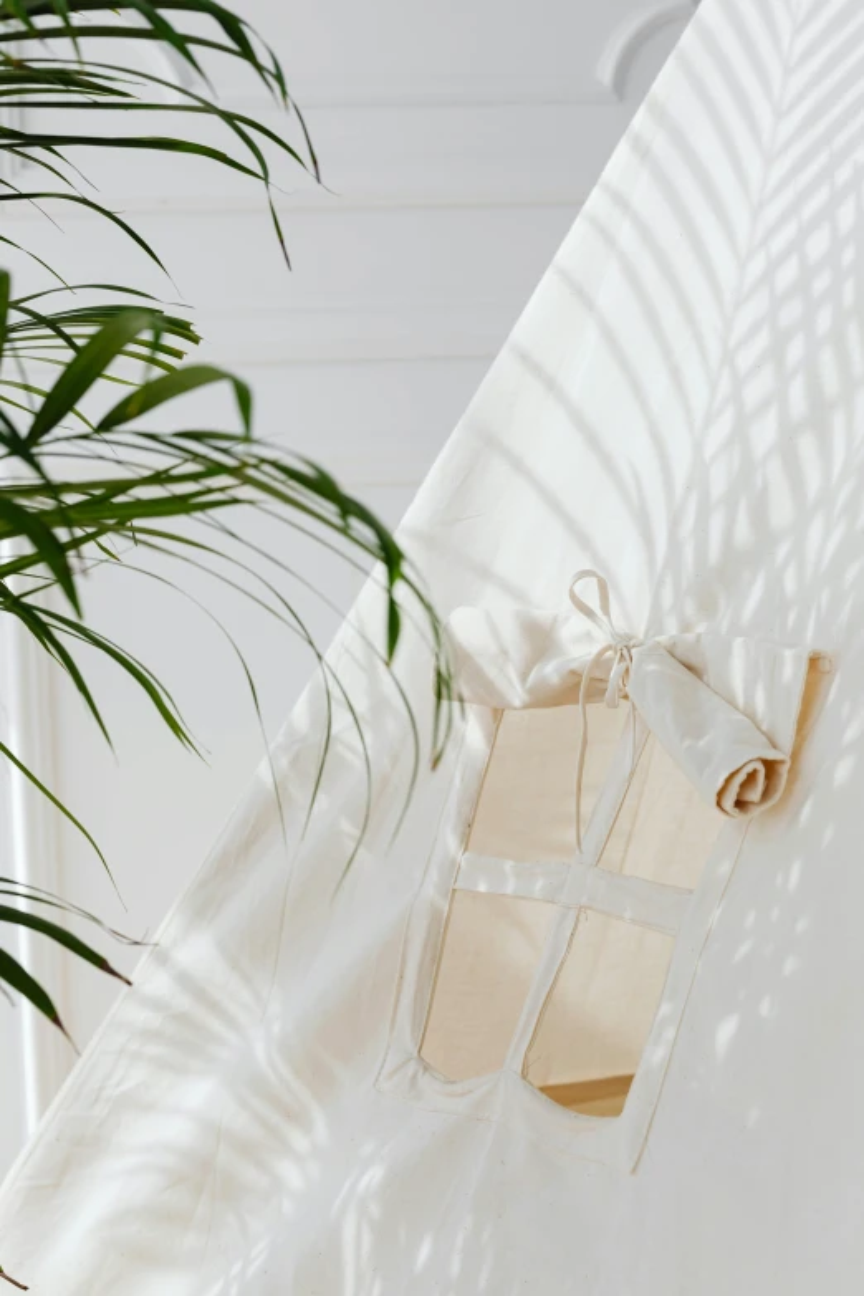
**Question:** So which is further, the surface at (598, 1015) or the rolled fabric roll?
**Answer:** the surface at (598, 1015)

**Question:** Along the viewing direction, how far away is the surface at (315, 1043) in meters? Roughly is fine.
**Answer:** 2.0 m

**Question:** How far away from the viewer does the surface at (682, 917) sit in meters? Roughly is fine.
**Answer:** 1.7 m

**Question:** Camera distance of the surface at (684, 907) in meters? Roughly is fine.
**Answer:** 1.7 m

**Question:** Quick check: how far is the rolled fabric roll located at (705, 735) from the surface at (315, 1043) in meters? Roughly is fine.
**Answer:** 0.5 m

